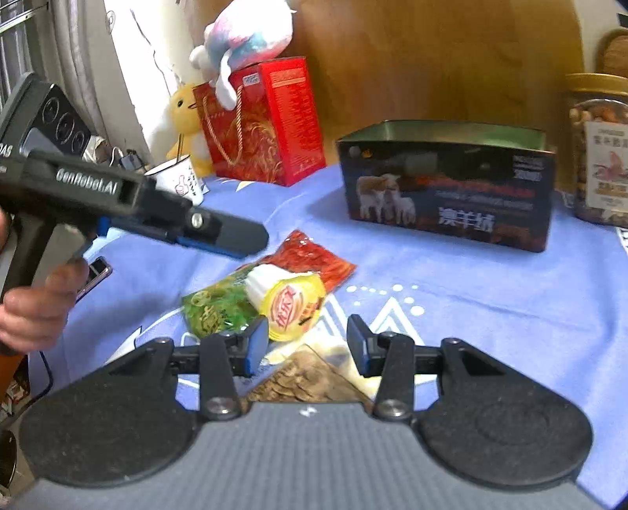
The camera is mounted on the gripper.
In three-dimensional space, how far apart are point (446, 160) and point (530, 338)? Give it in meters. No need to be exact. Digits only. 0.15
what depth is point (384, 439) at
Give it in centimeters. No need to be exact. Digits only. 5
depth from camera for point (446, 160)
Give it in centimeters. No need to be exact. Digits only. 21
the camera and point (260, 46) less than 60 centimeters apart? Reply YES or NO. YES
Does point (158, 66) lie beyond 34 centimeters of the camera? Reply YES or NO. YES
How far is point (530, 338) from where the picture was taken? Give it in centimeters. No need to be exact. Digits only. 13
